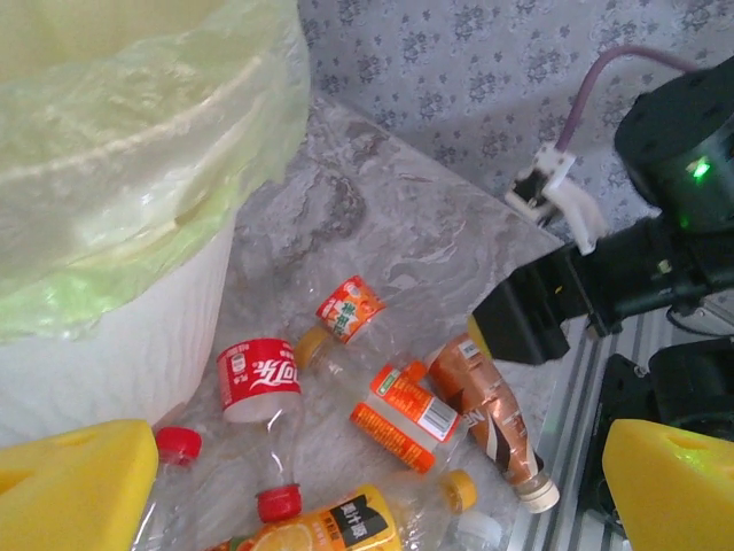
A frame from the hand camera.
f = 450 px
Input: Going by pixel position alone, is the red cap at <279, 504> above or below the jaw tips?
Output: below
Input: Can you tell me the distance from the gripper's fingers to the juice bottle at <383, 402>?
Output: 27.4 cm
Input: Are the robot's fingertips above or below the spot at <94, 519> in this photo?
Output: above
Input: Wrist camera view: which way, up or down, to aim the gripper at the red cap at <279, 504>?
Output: down
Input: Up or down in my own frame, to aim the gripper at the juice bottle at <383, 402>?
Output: down
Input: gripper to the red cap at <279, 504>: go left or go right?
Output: left
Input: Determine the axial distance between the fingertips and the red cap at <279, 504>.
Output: 13.9 cm
